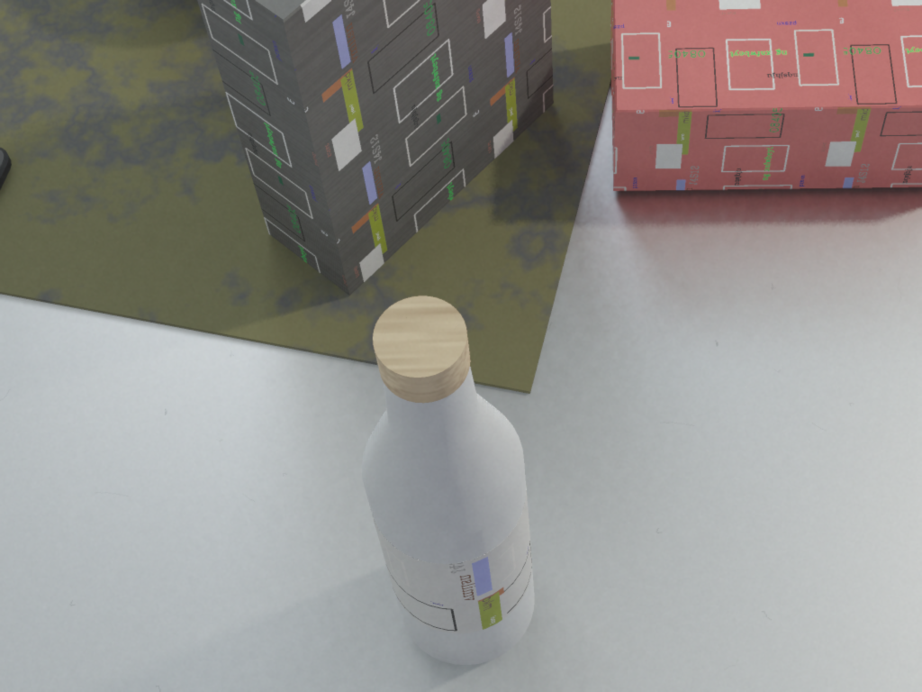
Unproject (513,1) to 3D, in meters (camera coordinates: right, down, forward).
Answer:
(0.025, -0.160, 0.739)

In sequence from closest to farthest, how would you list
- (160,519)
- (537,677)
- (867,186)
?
(537,677)
(160,519)
(867,186)

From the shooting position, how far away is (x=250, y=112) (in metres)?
0.703

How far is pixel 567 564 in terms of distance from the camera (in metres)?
0.708

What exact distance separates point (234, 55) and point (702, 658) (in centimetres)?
32.5

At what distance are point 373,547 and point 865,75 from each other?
0.320 metres

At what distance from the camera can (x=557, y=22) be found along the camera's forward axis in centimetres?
86.3

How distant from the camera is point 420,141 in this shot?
748mm

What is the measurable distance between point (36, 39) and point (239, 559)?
341 millimetres

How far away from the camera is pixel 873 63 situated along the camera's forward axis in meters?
0.752

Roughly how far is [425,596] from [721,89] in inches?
11.36

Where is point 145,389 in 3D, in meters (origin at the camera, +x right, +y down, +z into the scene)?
(-0.153, 0.021, 0.768)

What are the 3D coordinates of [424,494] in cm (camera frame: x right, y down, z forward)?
(-1.3, 5.2, 55.5)

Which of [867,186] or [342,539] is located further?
[867,186]

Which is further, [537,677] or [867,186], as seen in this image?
[867,186]

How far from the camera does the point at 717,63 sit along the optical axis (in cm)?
75.9

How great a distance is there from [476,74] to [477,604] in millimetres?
262

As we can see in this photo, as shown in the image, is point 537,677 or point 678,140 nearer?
point 537,677

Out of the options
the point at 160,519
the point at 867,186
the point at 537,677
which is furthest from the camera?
the point at 867,186

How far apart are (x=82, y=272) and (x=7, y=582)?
0.166 m

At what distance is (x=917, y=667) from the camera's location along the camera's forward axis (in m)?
0.674

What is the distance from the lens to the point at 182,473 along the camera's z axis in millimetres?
744

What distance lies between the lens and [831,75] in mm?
750
